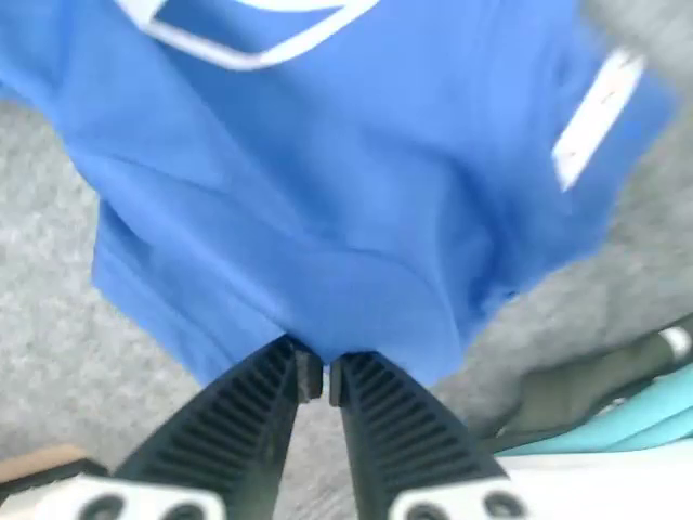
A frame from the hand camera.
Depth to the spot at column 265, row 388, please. 10.5 cm
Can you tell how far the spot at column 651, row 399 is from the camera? 19.4 cm
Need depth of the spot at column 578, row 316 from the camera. 21.0 cm
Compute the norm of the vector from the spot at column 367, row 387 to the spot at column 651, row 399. 14.6 cm
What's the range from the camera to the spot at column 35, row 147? 18.3 cm
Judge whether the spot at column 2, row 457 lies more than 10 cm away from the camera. yes
